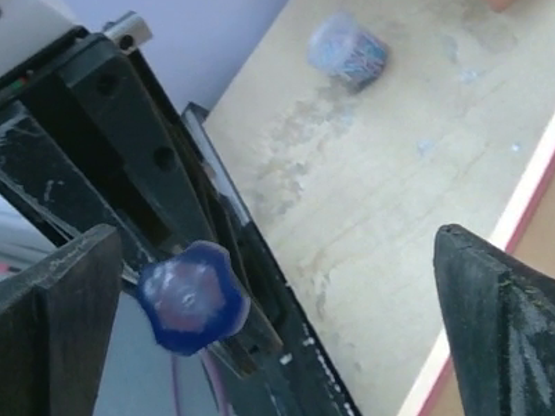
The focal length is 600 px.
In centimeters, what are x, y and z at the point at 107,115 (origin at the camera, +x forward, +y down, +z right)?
(20.5, -3.2, -5.8)

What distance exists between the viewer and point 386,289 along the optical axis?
1.601 feet

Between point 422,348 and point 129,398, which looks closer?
point 422,348

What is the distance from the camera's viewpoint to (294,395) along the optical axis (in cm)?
52.1

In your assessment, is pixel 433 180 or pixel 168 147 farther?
pixel 433 180

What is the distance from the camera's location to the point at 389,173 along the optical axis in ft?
1.722

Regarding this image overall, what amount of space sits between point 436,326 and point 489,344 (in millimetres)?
345

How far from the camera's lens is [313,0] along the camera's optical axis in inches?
27.84

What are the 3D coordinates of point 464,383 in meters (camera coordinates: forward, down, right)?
(0.127, 0.037, 0.039)

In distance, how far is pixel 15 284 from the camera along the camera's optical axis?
0.346 ft

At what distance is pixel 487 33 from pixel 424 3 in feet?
0.308

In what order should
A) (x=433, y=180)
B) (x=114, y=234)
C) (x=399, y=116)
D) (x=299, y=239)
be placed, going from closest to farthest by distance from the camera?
(x=114, y=234) → (x=433, y=180) → (x=399, y=116) → (x=299, y=239)

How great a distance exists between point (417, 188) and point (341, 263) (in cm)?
9.7

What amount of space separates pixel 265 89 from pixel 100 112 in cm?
53.8

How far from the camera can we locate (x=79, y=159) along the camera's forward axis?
21.0 cm

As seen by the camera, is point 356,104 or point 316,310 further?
point 356,104

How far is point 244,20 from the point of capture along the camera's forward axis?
2.574 ft

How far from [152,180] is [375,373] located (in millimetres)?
313

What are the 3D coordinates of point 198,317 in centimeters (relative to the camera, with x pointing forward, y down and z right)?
(16.5, 2.9, -2.1)

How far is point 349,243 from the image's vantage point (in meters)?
0.535

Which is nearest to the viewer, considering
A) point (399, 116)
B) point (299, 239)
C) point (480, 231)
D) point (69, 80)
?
point (69, 80)

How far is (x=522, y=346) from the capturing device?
9.5 cm
